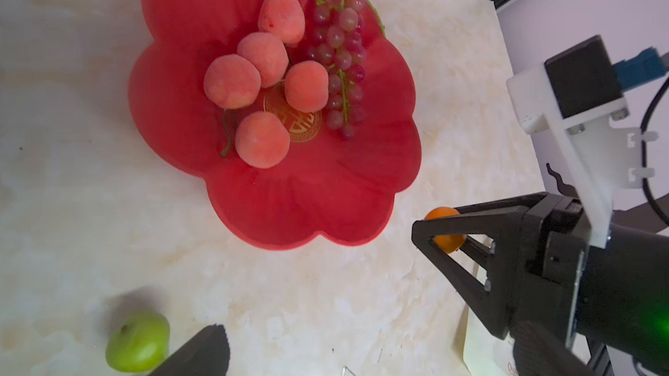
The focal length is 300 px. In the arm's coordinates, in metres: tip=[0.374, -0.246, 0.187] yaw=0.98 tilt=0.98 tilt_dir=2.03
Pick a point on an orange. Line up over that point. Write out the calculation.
Orange: pixel (450, 242)
Where the gripper would land: (224, 310)
Error right in the picture ~ 0.108 m
Error up in the picture ~ 0.041 m
Picture right, in the arm's axes = (cos(yaw), sin(yaw)) = (cos(0.98), sin(0.98)) = (0.557, 0.830)
Picture up, in the arm's axes = (-sin(yaw), cos(yaw)) = (-0.830, 0.557)
Move = error right * picture right + error up * picture up = 0.108 * (0.557, 0.830) + 0.041 * (-0.830, 0.557) = (0.026, 0.112) m
New position = tip + move = (0.374, -0.246) + (0.026, 0.112) = (0.400, -0.134) m
Length of the move = sqrt(0.026**2 + 0.112**2) = 0.115 m
Lined up before the move (within 0.02 m)? 0.115 >= 0.02, so no
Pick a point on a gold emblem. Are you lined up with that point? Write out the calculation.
Gold emblem: pixel (302, 123)
Where the gripper would land: (224, 310)
Error right in the picture ~ 0.047 m
Error up in the picture ~ 0.156 m
Picture right, in the arm's axes = (cos(yaw), sin(yaw)) = (cos(0.98), sin(0.98)) = (0.557, 0.830)
Picture up, in the arm's axes = (-sin(yaw), cos(yaw)) = (-0.830, 0.557)
Move = error right * picture right + error up * picture up = 0.047 * (0.557, 0.830) + 0.156 * (-0.830, 0.557) = (-0.103, 0.126) m
New position = tip + move = (0.374, -0.246) + (-0.103, 0.126) = (0.271, -0.120) m
Length of the move = sqrt((-0.103)**2 + 0.126**2) = 0.163 m
Lined up (within 0.02 m)? 0.163 >= 0.02, so no
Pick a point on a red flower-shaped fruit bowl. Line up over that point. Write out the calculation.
Red flower-shaped fruit bowl: pixel (326, 193)
Where the gripper would land: (224, 310)
Error right in the picture ~ 0.074 m
Error up in the picture ~ 0.093 m
Picture right, in the arm's axes = (cos(yaw), sin(yaw)) = (cos(0.98), sin(0.98)) = (0.557, 0.830)
Picture up, in the arm's axes = (-sin(yaw), cos(yaw)) = (-0.830, 0.557)
Move = error right * picture right + error up * picture up = 0.074 * (0.557, 0.830) + 0.093 * (-0.830, 0.557) = (-0.036, 0.113) m
New position = tip + move = (0.374, -0.246) + (-0.036, 0.113) = (0.338, -0.133) m
Length of the move = sqrt((-0.036)**2 + 0.113**2) = 0.119 m
Lined up before the move (within 0.02 m)? 0.119 >= 0.02, so no
